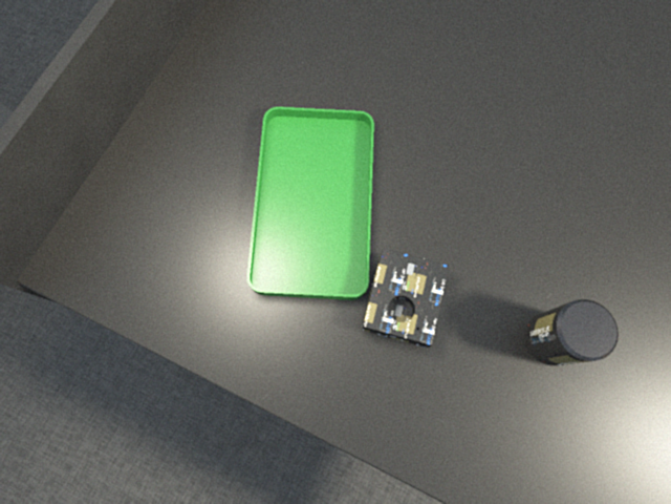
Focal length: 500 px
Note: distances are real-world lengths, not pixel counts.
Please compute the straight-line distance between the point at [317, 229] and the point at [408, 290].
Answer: 16 centimeters
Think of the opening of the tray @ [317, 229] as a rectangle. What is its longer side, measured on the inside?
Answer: 28 centimeters
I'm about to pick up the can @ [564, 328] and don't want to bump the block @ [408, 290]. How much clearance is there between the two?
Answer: 13 centimeters
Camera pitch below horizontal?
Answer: 74°
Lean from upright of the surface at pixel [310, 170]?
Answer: 90°
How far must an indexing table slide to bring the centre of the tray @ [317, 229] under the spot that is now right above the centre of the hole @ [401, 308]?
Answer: 21 centimeters
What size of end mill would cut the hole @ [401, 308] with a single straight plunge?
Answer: 4 centimeters
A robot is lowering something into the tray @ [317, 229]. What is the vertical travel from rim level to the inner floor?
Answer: 2 centimeters
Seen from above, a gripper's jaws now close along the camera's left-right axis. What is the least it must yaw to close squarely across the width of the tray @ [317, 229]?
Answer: 1°
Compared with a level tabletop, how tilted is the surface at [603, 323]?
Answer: 0°
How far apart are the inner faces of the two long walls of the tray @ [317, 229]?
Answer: 16 centimeters
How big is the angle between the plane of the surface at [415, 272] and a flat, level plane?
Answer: 0°
